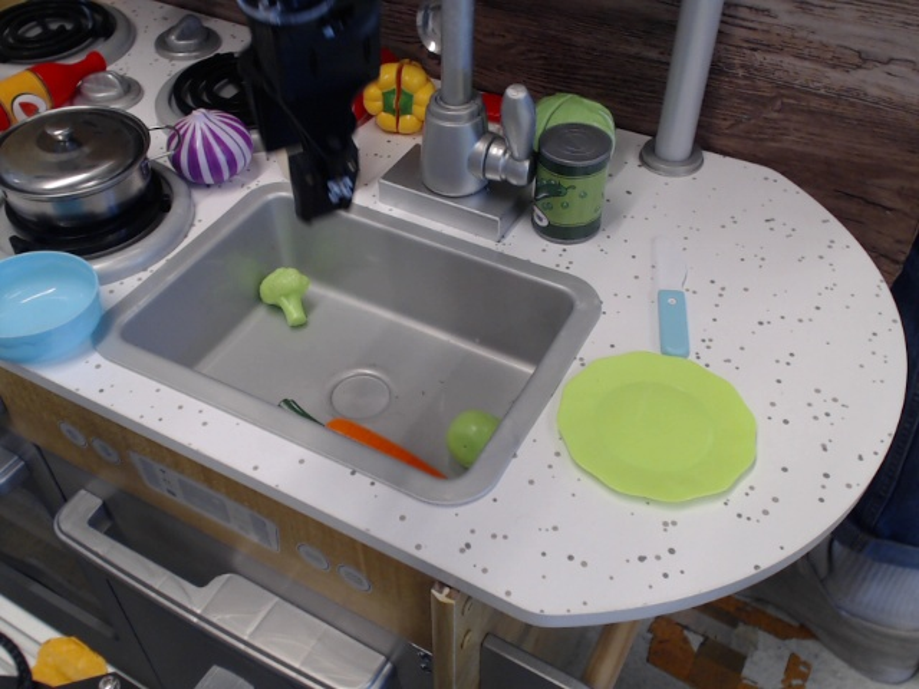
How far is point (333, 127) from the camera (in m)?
0.371
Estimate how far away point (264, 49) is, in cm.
37.3
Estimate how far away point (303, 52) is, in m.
0.361
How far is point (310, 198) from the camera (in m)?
0.398
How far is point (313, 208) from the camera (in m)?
0.418
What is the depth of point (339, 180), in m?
0.380
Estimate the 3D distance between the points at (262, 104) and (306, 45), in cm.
7.5
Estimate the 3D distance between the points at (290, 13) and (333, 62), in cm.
3.7
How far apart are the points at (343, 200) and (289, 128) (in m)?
0.058
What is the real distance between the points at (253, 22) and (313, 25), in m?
0.063
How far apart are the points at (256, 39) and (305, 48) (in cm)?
4.8
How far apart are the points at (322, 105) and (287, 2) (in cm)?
4.8
